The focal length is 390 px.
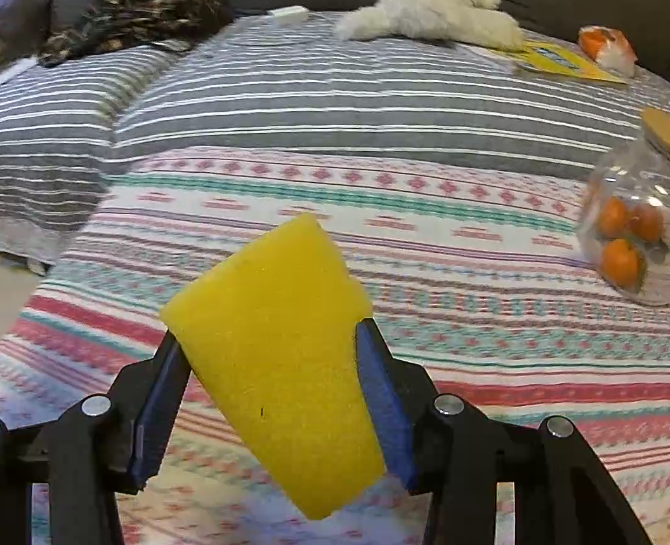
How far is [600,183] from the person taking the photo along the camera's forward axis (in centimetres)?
26.3

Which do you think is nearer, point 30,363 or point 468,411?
point 468,411

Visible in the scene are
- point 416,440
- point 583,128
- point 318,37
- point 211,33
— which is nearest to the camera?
point 416,440

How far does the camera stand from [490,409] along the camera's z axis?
0.210m

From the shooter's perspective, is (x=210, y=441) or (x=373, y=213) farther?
(x=373, y=213)

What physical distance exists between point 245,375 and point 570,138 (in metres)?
0.405

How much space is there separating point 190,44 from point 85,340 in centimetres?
61.9

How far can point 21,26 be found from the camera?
1.953 feet

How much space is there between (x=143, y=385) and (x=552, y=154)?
0.411m

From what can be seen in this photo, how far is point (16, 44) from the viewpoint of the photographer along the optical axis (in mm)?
616

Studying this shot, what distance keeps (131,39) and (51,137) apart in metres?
0.280

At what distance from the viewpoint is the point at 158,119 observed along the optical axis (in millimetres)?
395

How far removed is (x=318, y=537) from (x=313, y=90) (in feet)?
1.285

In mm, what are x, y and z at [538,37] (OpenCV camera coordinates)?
(428, -441, 597)

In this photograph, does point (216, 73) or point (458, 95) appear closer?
point (458, 95)

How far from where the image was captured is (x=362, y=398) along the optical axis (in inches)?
4.49

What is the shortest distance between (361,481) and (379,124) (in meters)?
0.337

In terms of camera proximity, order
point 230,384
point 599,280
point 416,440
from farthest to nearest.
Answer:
point 599,280, point 230,384, point 416,440

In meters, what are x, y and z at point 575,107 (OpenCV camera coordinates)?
(0.281, -0.173, 0.354)

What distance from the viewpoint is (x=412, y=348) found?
240mm

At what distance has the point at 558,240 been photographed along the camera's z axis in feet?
0.984

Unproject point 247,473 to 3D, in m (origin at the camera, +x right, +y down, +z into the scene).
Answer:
(-0.042, 0.107, 0.184)

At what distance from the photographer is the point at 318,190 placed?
33.4 centimetres
